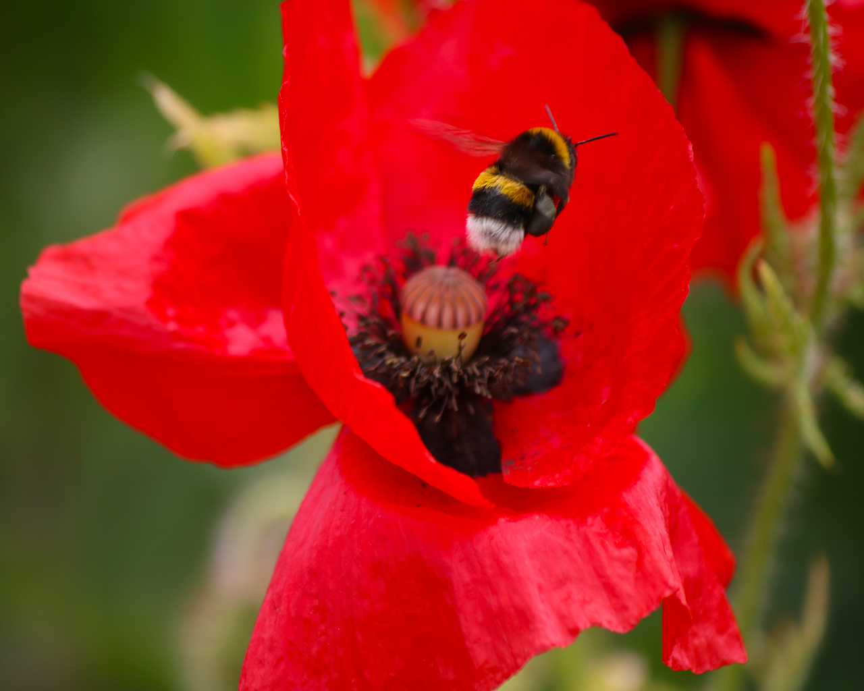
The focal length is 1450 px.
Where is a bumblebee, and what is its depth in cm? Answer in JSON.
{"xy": [514, 182], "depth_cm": 16.4}
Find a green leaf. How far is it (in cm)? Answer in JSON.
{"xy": [216, 127], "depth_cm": 18.3}
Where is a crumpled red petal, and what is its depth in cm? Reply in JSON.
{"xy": [184, 315], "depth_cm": 16.5}
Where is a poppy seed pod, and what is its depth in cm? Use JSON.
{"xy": [443, 313], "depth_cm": 17.0}
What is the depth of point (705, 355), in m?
0.265
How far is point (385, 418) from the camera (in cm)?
14.3
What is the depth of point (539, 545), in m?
0.142
